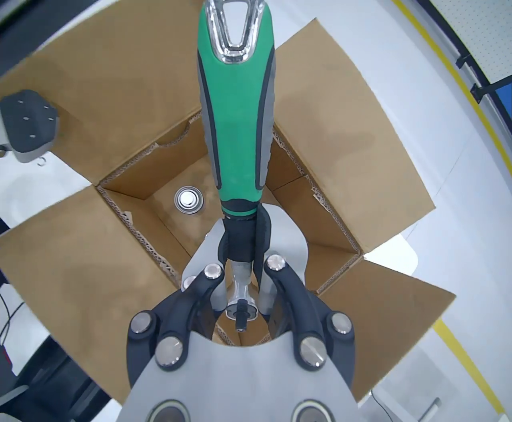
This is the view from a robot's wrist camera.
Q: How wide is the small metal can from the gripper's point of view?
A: 0.044 m
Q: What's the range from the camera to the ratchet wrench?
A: 0.072 m
